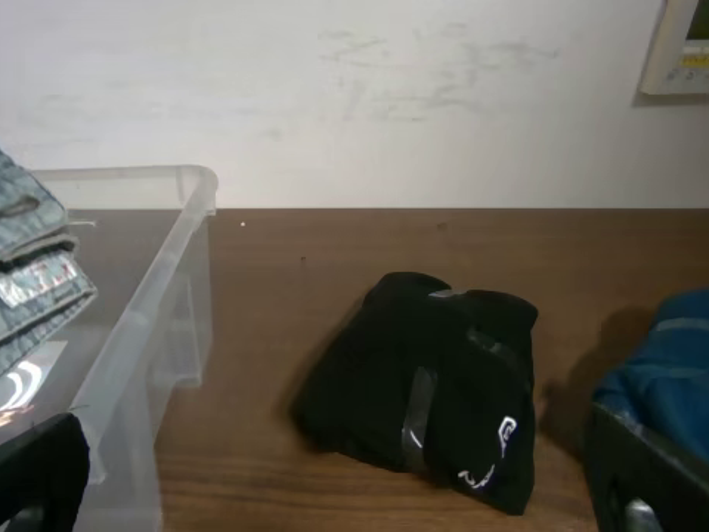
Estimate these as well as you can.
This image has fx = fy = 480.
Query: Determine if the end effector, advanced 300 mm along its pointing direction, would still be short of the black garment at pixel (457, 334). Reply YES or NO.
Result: NO
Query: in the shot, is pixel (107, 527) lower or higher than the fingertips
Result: Pixel (107, 527) is lower in the shot.
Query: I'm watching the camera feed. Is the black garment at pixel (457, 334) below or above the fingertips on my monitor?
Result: In the photo, the black garment at pixel (457, 334) is above the fingertips.
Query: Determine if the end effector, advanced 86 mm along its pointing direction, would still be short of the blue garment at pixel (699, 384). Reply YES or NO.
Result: YES
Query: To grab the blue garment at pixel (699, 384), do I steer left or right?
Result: Right, judging by the image.
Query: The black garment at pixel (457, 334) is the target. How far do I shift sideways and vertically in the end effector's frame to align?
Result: Move 0.091 m to the right and 0.098 m down.
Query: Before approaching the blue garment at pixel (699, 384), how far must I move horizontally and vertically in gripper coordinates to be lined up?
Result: To center the blue garment at pixel (699, 384) on the tool axis, the gripper moves 0.215 m to the right and 0.101 m down.
